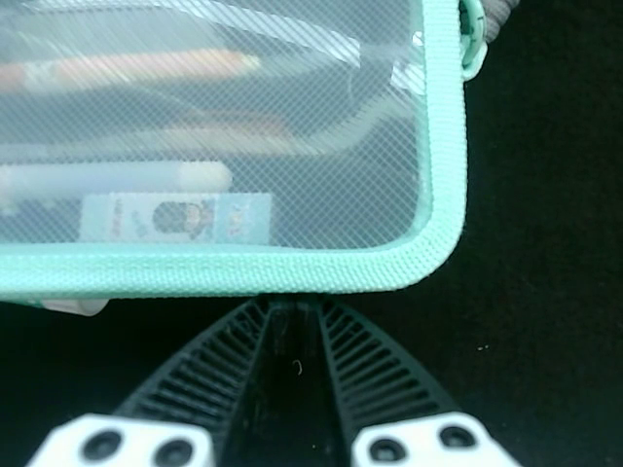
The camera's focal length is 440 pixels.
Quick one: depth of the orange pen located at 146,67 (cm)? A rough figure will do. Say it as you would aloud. fifteen centimetres
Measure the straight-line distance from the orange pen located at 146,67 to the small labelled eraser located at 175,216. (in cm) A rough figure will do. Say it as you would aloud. five centimetres
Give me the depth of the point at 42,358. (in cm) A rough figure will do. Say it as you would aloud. fifteen centimetres
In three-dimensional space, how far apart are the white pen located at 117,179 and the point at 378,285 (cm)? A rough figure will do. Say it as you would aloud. nine centimetres
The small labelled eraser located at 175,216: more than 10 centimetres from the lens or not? yes
